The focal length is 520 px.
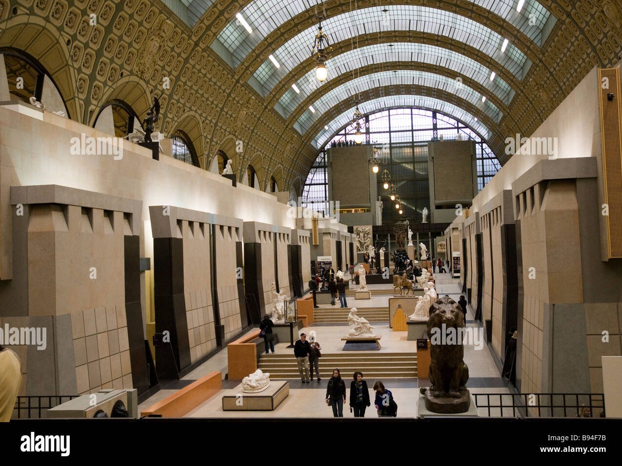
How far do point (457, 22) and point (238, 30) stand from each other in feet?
56.0

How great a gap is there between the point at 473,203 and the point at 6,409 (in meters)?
26.4

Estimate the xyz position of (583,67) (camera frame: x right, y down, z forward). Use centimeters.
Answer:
(1483, -905, 2808)

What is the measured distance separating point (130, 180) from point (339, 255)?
3404cm

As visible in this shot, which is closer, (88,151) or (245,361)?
(88,151)

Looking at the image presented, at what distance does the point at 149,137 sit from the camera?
54.5 feet

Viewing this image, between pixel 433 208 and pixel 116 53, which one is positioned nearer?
pixel 116 53

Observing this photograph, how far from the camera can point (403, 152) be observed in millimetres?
68386

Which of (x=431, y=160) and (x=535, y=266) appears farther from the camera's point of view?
(x=431, y=160)

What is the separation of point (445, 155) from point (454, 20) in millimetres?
27384

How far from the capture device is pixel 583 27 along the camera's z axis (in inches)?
998

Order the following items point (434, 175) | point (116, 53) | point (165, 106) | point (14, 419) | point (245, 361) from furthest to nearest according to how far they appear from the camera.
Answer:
point (434, 175) → point (165, 106) → point (116, 53) → point (245, 361) → point (14, 419)

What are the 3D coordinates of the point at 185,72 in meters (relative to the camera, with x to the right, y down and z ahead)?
(-7.20, -9.23, 29.69)

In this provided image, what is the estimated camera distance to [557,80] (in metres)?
32.5

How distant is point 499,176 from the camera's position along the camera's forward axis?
18003 mm

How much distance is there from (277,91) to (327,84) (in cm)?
1006

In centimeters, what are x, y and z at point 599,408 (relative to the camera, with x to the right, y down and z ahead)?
(467, 284, 834)

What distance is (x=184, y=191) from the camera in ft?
58.5

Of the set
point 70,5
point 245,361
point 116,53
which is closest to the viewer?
point 245,361

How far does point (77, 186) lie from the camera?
11.8 m

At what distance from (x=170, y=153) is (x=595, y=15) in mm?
19964

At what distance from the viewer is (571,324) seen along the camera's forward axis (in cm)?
895

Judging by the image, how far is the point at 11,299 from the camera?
9.74 meters
